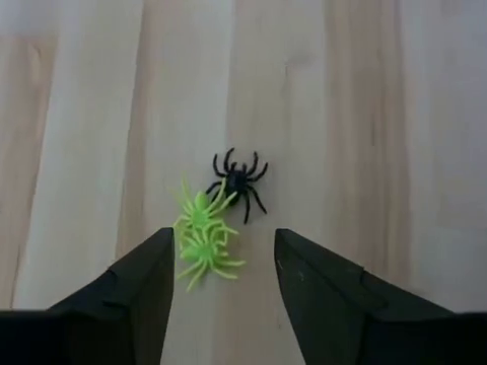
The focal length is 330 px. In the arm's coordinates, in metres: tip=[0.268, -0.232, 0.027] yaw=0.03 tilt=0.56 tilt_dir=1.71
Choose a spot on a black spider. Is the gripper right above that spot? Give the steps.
Black spider: pixel (238, 176)
Going straight down, the gripper lands at: (224, 245)
Offset right in the image ≈ 0.007 m
Offset up in the image ≈ 0.029 m
Image right, in the arm's axes = (cos(yaw), sin(yaw)) = (cos(0.03), sin(0.03)) = (1.000, 0.030)
Image up, in the arm's axes = (-sin(yaw), cos(yaw)) = (-0.030, 1.000)
Move = offset right × image right + offset up × image up = 0.007 × (1.000, 0.030) + 0.029 × (-0.030, 1.000) = (0.006, 0.029) m
Target = tip + move = (0.268, -0.232) + (0.006, 0.029) = (0.274, -0.203) m
Distance to move = √(0.006² + 0.029²) = 0.030 m
Lined up (within 0.02 m)? 0.030 ≥ 0.02, so no
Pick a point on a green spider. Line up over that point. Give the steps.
Green spider: pixel (205, 251)
Going straight down, the gripper lands at: (224, 245)
Offset right in the image ≈ -0.008 m
Offset up in the image ≈ -0.003 m
Image right, in the arm's axes = (cos(yaw), sin(yaw)) = (cos(0.03), sin(0.03)) = (1.000, 0.030)
Image up, in the arm's axes = (-sin(yaw), cos(yaw)) = (-0.030, 1.000)
Move = offset right × image right + offset up × image up = -0.008 × (1.000, 0.030) + (-0.003) × (-0.030, 1.000) = (-0.008, -0.003) m
Target = tip + move = (0.268, -0.232) + (-0.008, -0.003) = (0.260, -0.235) m
Distance to move = √((-0.008)² + (-0.003)²) = 0.009 m
Lined up before the move (within 0.02 m)? 0.009 < 0.02, so yes
